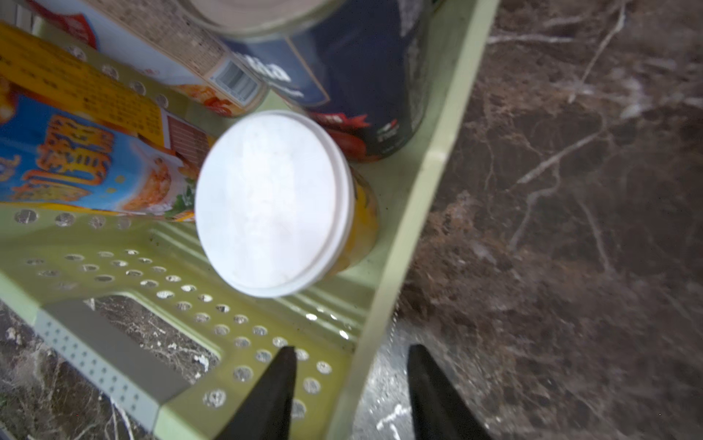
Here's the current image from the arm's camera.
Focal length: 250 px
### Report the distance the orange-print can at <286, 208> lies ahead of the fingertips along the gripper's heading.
Around 1.8 cm forward.

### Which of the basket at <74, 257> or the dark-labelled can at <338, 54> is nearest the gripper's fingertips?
The closer one is the dark-labelled can.

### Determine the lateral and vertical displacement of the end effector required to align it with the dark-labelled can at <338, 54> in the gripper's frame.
The alignment correction needed for the dark-labelled can at <338, 54> in the gripper's own frame is 0.4 cm to the left and 9.6 cm up.

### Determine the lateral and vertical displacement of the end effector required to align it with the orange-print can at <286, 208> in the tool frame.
2.3 cm to the left and 5.2 cm up to line up with the orange-print can at <286, 208>.

